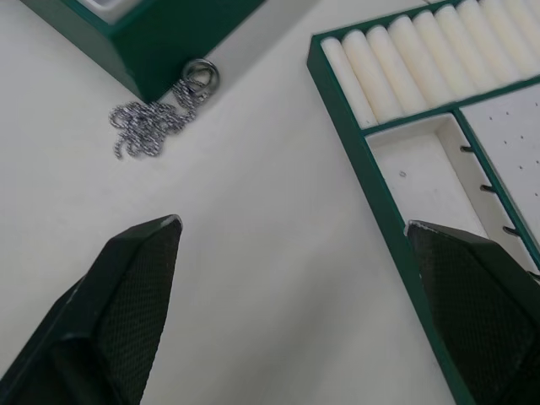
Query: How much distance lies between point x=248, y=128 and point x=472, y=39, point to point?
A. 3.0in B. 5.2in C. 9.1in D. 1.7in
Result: B
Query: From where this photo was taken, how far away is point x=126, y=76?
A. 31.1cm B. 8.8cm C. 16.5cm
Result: C
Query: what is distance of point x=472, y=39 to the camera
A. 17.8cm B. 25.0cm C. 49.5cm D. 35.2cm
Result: A
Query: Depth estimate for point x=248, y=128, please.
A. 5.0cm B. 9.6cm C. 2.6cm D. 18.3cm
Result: D
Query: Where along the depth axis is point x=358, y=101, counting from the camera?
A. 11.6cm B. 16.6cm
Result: B
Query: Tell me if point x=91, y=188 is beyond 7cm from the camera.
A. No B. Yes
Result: B
